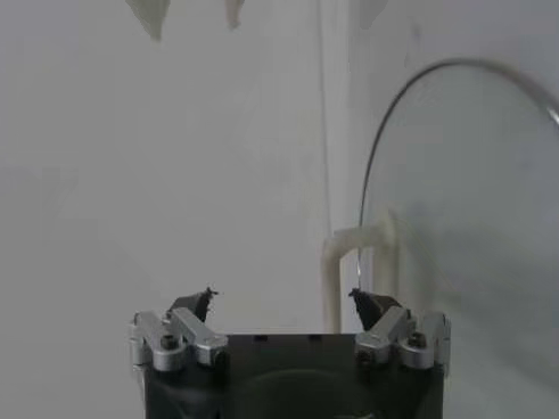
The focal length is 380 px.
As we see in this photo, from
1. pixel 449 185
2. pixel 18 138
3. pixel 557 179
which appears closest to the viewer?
pixel 557 179

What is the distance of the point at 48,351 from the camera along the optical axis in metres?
0.55

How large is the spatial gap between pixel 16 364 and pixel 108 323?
0.489ft

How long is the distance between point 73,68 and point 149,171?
0.19m

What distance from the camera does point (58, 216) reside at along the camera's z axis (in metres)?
0.55

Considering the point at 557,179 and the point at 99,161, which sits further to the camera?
the point at 99,161

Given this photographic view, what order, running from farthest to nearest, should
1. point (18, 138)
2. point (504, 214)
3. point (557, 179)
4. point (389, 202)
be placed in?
1. point (18, 138)
2. point (389, 202)
3. point (504, 214)
4. point (557, 179)

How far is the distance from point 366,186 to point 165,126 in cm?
33.4

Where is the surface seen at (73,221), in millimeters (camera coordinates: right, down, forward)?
(-311, 18, 549)

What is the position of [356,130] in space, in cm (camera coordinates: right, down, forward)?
(8.3, -8.6, 41.1)

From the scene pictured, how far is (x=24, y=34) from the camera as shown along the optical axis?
21.42 inches

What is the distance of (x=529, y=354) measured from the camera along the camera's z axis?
158mm

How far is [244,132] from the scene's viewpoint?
0.58m

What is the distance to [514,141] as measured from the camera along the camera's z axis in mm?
166

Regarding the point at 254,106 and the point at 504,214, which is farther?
the point at 254,106

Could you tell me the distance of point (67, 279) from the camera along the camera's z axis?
548 millimetres

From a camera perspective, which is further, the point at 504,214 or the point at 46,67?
the point at 46,67

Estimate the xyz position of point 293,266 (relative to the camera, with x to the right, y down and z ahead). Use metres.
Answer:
(0.021, 0.091, 0.597)

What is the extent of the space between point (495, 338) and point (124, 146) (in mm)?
530

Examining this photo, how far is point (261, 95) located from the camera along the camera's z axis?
577mm

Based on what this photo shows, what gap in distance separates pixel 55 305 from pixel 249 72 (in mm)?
461

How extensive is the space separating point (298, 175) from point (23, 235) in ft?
1.40

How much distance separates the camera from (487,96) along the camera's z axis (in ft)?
0.60
